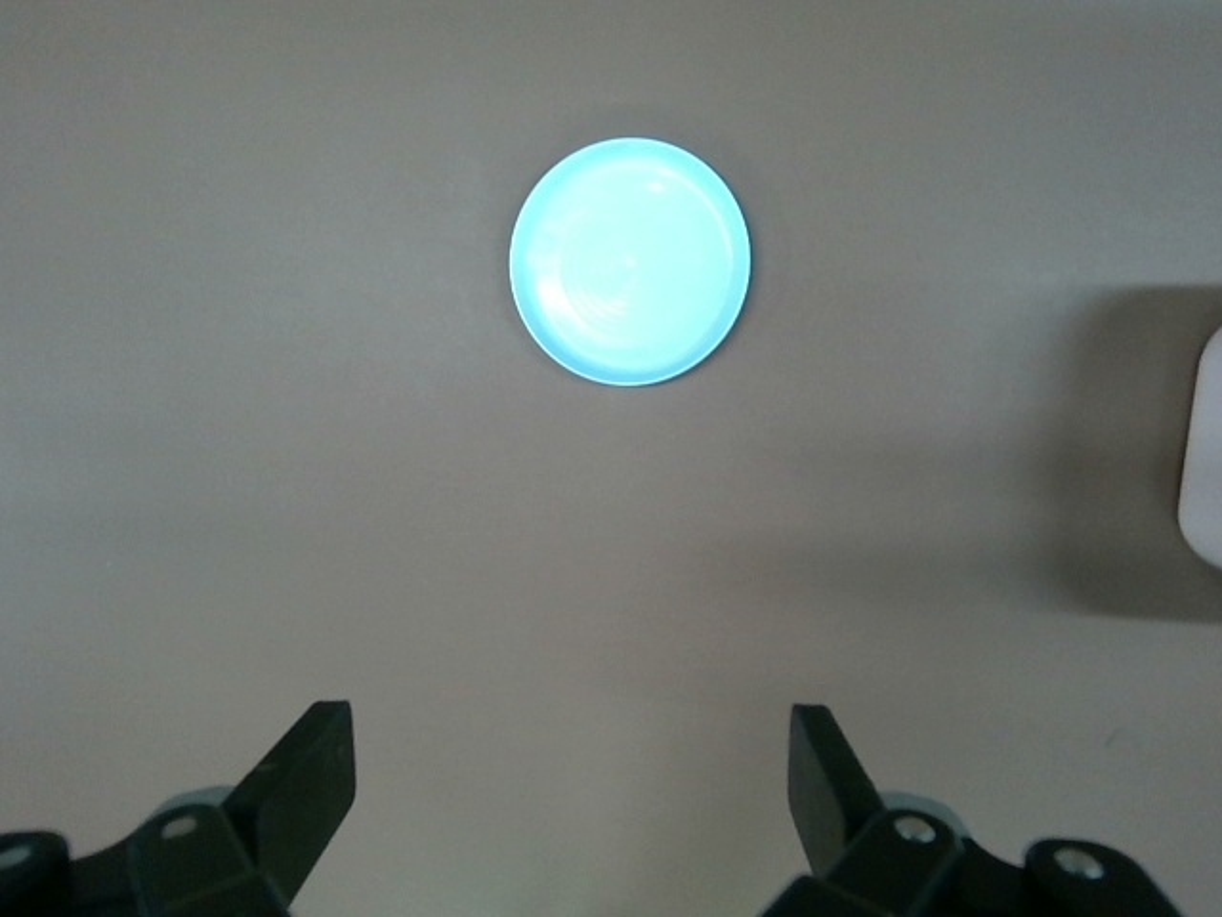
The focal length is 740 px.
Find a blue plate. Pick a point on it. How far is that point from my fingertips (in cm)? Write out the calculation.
Where the fingertips would meet: at (570, 746), depth ≈ 16.4 cm
Blue plate: at (629, 258), depth ≈ 57.6 cm
Forward = object depth - fingertip depth = 57.6 - 16.4 = 41.2 cm
Right of the fingertips ≈ 2.0 cm
Down from the fingertips ≈ -22.4 cm
Distance = sqrt(forward^2 + right^2 + down^2) = sqrt(41.2^2 + 2.0^2 + (-22.4)^2) = 46.9 cm
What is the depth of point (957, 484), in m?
0.583
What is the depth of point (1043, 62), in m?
0.534
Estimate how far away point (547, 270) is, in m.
0.582
